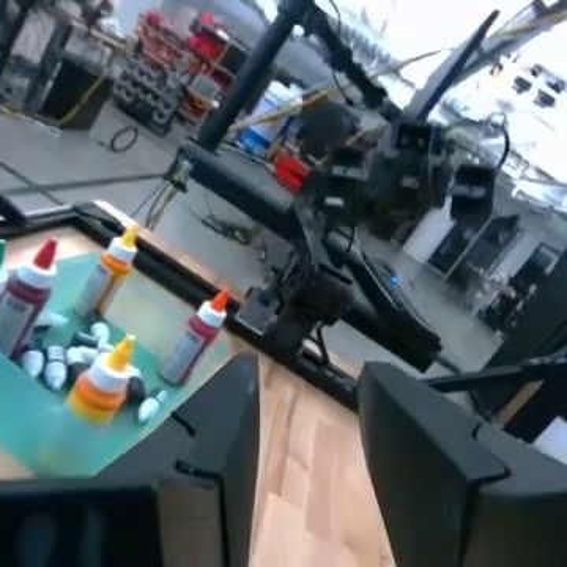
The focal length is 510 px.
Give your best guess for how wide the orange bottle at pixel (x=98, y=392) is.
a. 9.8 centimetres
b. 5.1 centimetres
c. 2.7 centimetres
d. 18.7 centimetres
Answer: c. 2.7 centimetres
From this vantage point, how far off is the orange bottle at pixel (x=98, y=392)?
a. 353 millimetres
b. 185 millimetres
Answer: a. 353 millimetres
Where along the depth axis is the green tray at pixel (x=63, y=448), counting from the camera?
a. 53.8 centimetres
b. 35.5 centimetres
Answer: b. 35.5 centimetres
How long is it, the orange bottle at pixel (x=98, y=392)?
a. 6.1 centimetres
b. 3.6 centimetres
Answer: a. 6.1 centimetres
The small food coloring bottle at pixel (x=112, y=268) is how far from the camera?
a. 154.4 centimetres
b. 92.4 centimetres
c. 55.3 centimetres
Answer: c. 55.3 centimetres
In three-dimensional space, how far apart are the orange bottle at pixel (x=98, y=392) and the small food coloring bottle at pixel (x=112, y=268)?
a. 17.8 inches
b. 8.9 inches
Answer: b. 8.9 inches
